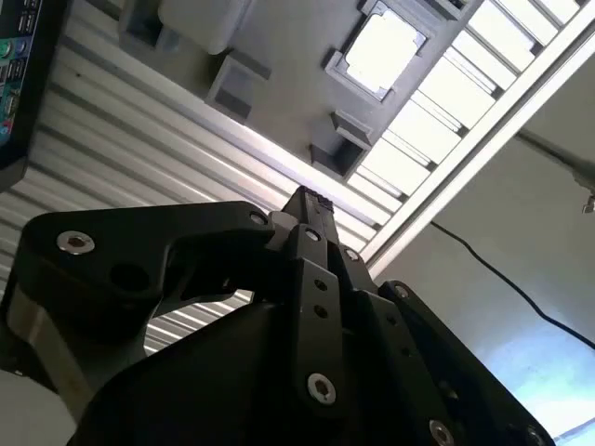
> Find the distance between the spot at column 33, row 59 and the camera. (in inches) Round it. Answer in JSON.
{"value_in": 11}
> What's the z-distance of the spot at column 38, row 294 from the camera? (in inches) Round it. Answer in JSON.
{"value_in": 3}
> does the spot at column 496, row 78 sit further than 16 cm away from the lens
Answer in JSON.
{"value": true}
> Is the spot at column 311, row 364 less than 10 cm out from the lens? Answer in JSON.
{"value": true}
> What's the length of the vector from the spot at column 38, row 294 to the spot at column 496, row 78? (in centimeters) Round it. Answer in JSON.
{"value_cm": 34}
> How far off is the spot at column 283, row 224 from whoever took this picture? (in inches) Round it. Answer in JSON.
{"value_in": 5}
